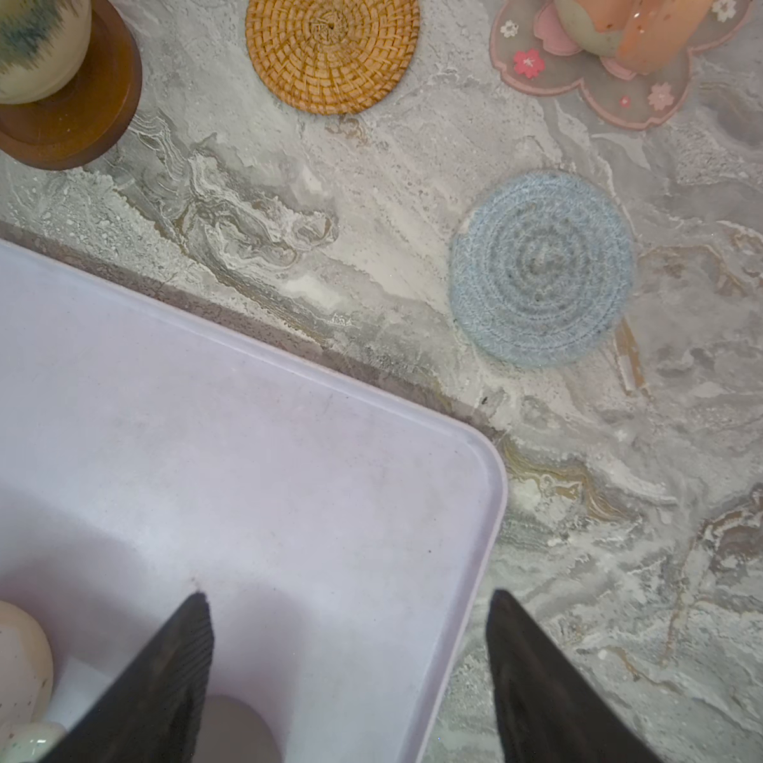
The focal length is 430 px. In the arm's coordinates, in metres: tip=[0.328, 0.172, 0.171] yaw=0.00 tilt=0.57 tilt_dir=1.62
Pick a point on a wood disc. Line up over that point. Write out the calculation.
Wood disc: pixel (75, 119)
Spot straight below the gripper: (352, 497)
Error right in the image ≈ -0.171 m
Error up in the image ≈ 0.212 m
Image right, in the arm's axes = (cos(yaw), sin(yaw)) = (cos(0.00), sin(0.00)) = (1.000, 0.000)
Image up, in the arm's axes = (-sin(yaw), cos(yaw)) = (0.000, 1.000)
Move = error right · image right + error up · image up = -0.171 · (1.000, 0.000) + 0.212 · (0.000, 1.000) = (-0.171, 0.212) m
New position = tip + move = (0.328, 0.172) + (-0.171, 0.212) = (0.157, 0.384) m
Distance to move = √((-0.171)² + 0.212²) = 0.272 m
Already lined up (within 0.02 m)? 0.272 ≥ 0.02, so no
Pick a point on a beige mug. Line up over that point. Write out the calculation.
Beige mug: pixel (16, 39)
Spot straight below the gripper: (352, 497)
Error right in the image ≈ -0.154 m
Error up in the image ≈ 0.202 m
Image right, in the arm's axes = (cos(yaw), sin(yaw)) = (cos(0.00), sin(0.00)) = (1.000, 0.000)
Image up, in the arm's axes = (-sin(yaw), cos(yaw)) = (0.000, 1.000)
Move = error right · image right + error up · image up = -0.154 · (1.000, 0.000) + 0.202 · (0.000, 1.000) = (-0.154, 0.202) m
New position = tip + move = (0.328, 0.172) + (-0.154, 0.202) = (0.174, 0.374) m
Distance to move = √((-0.154)² + 0.202²) = 0.254 m
Already lined up (within 0.02 m)? 0.254 ≥ 0.02, so no
